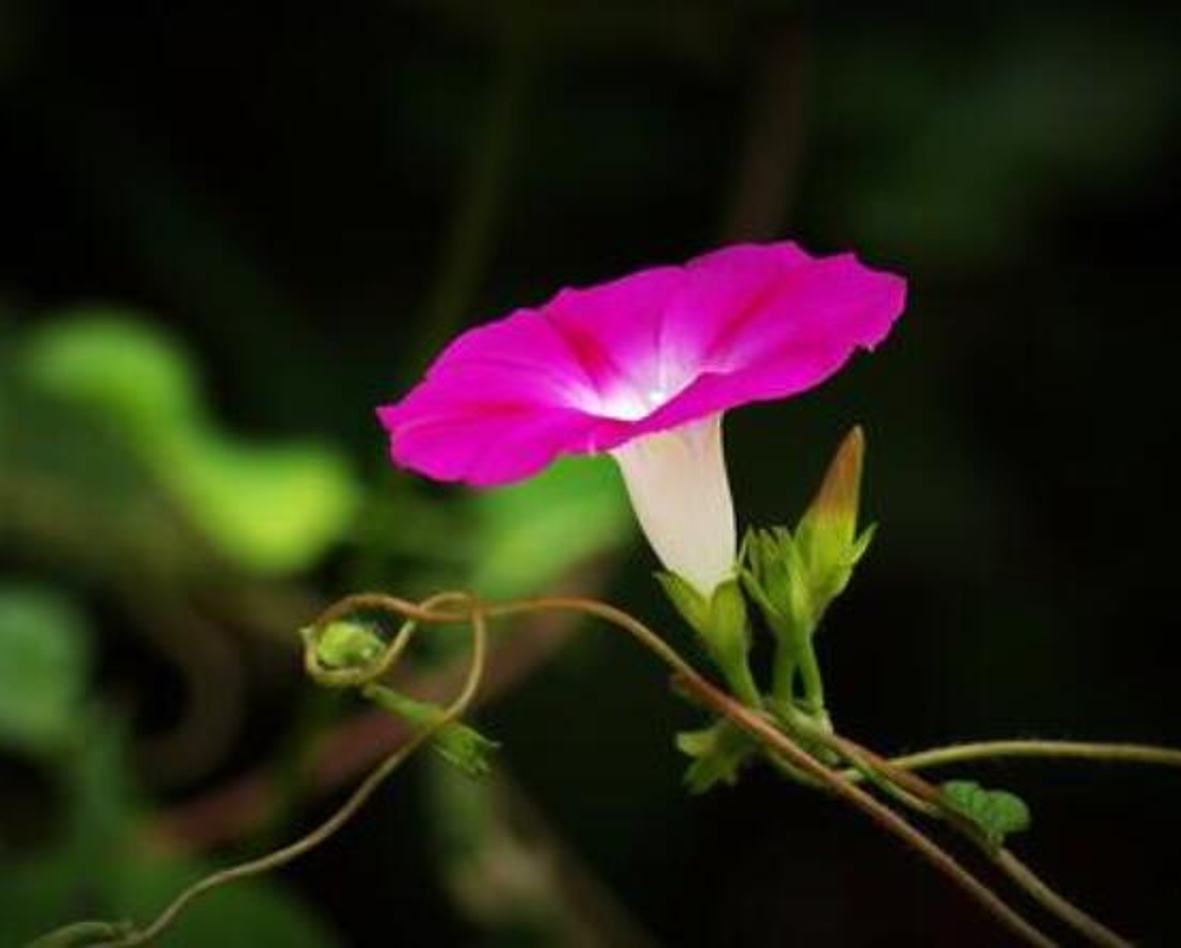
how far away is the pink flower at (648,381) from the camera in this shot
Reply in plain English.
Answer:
About 47.5 cm.
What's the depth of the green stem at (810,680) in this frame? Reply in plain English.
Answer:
The camera is 44.9 cm from the green stem at (810,680).
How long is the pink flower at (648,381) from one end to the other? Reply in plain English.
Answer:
around 6.6 cm
